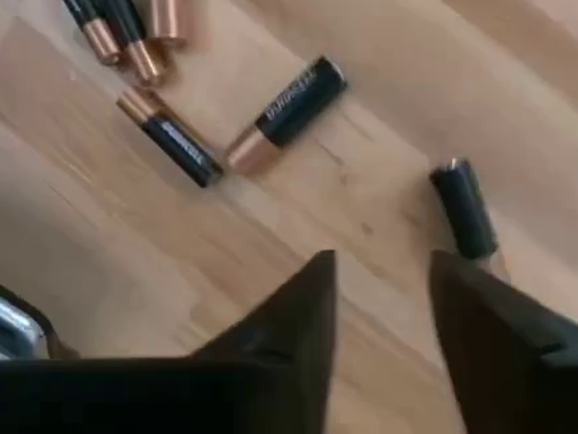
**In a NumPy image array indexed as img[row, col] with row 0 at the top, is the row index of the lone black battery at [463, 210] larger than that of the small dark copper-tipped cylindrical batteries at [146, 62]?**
yes

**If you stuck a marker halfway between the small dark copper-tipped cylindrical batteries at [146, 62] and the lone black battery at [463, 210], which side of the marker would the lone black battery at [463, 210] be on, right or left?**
right

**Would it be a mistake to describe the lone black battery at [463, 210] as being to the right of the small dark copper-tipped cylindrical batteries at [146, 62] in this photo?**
no

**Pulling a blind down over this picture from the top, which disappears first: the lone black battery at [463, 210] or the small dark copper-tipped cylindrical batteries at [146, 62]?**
the small dark copper-tipped cylindrical batteries

